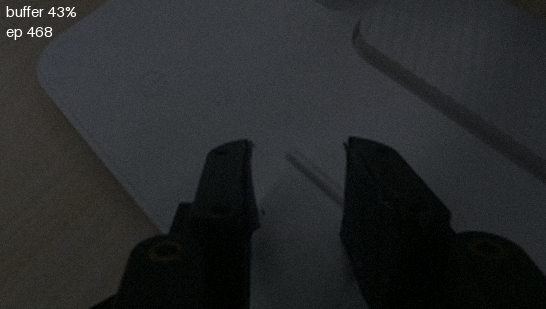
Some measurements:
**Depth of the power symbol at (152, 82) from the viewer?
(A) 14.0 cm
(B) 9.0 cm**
A

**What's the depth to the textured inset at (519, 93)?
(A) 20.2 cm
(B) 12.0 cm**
B

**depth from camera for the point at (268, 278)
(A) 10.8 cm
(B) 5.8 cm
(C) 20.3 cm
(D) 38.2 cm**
A

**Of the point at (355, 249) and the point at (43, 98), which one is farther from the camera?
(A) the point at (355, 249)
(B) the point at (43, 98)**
B

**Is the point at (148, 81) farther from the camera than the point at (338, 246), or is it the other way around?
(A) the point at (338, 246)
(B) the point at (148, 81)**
B

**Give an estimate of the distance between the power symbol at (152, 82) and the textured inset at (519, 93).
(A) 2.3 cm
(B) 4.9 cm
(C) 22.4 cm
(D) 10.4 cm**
D

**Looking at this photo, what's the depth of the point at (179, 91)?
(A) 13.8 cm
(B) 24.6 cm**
A

